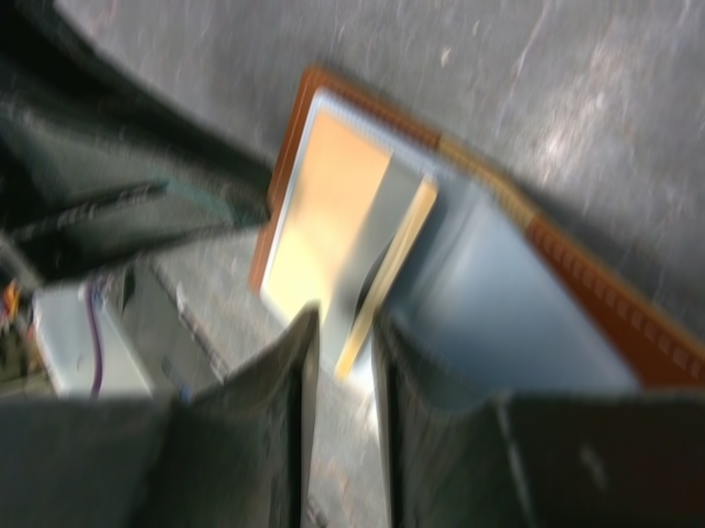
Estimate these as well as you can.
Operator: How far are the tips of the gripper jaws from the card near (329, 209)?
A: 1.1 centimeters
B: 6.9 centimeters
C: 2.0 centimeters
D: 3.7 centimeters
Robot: D
